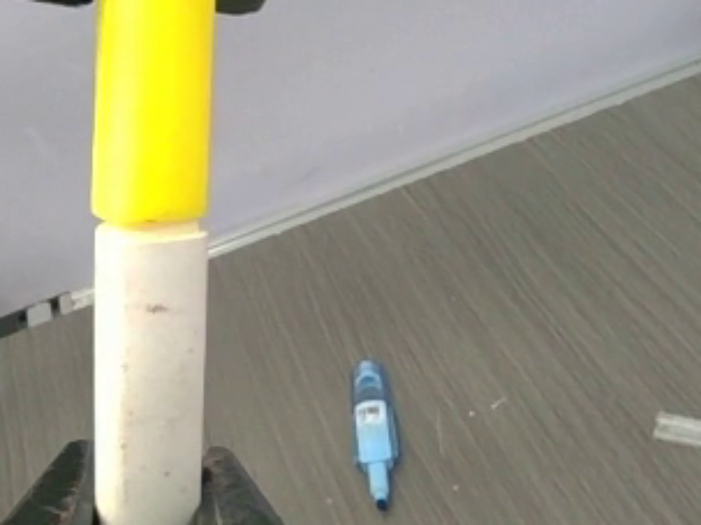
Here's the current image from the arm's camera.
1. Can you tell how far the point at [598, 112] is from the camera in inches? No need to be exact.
Approximately 33 in.
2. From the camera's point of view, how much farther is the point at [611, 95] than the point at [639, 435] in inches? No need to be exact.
Approximately 11 in.
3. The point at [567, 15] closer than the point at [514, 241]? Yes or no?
No.
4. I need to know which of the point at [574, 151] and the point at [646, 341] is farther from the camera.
The point at [574, 151].
